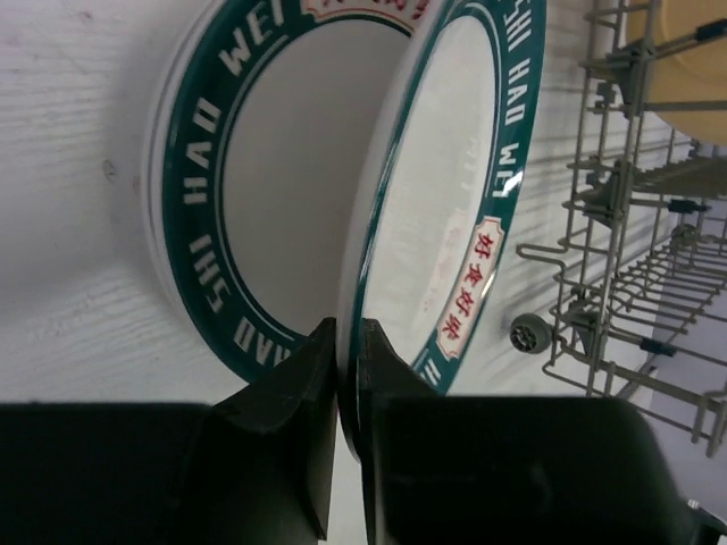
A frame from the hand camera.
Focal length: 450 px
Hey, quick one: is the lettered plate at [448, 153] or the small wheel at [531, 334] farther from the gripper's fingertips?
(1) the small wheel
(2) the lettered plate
(1) the small wheel

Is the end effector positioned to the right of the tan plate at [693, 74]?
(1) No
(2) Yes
(1) No

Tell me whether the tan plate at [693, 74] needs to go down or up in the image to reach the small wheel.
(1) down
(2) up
(1) down

